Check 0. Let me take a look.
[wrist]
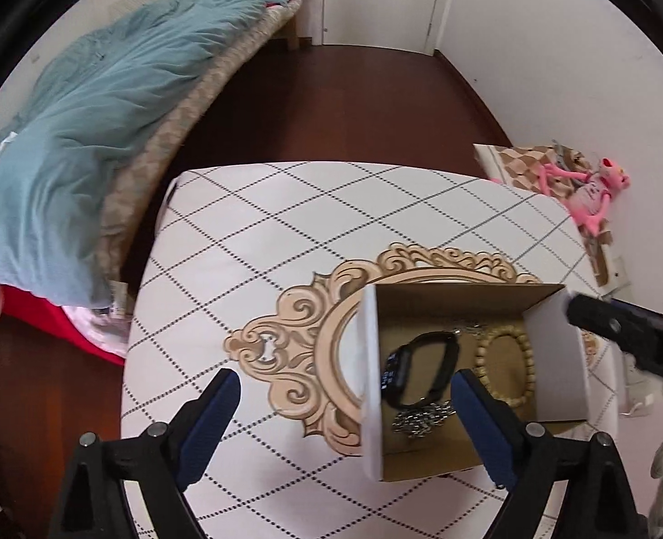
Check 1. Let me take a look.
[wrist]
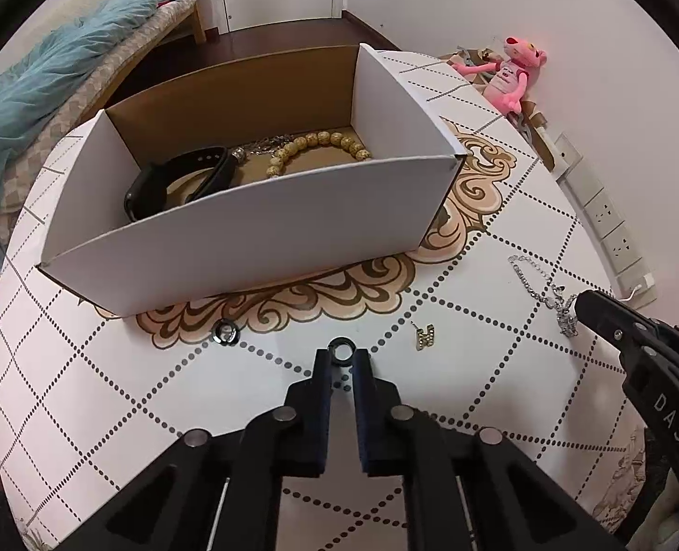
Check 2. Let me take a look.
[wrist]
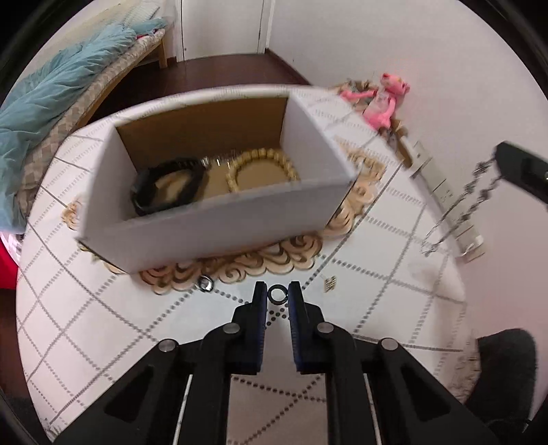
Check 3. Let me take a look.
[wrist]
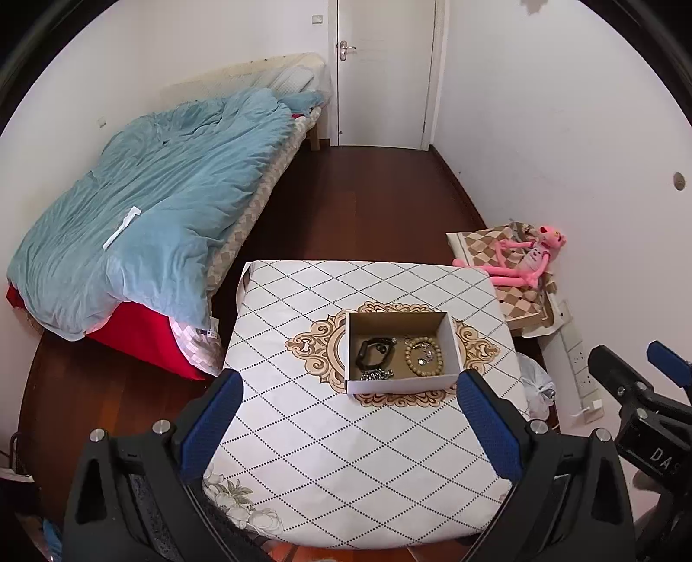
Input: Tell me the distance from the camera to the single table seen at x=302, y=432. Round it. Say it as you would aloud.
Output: thirty-eight centimetres
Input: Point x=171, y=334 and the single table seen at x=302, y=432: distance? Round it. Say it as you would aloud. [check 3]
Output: forty centimetres
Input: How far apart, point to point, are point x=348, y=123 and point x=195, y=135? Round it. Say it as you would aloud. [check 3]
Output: one hundred forty centimetres
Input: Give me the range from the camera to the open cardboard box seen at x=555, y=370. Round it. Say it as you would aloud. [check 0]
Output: seventeen centimetres
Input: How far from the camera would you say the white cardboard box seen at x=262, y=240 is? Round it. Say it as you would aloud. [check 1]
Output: eleven centimetres
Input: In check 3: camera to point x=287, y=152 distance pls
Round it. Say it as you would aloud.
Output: one hundred thirteen centimetres
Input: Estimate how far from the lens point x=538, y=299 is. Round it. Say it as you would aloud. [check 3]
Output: eighty-two centimetres
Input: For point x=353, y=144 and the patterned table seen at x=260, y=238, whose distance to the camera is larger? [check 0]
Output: point x=353, y=144
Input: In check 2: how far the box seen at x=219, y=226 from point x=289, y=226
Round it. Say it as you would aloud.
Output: five centimetres
